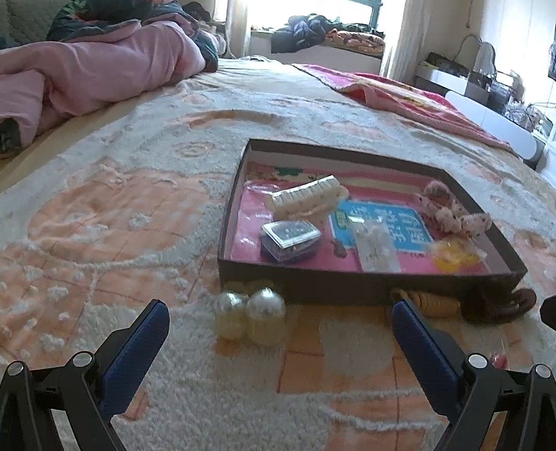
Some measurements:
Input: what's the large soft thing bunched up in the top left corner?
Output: it's a crumpled pink and dark blue-grey piece of fabric, maybe a blanket.
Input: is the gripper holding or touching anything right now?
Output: not holding anything
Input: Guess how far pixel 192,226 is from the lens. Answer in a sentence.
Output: Pixel 192,226 has a depth from the camera of 25.5 centimeters.
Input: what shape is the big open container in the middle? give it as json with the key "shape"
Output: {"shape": "rectangular"}
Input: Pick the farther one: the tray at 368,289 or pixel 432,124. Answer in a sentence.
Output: Comparing pixel 432,124 and the tray at 368,289, the more distant object is pixel 432,124.
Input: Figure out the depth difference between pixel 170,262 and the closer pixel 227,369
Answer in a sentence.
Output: The difference in camera distance, pixel 170,262 minus pixel 227,369, is 6.6 centimeters.
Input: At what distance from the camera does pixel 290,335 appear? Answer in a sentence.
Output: The depth of pixel 290,335 is 17.4 centimeters.
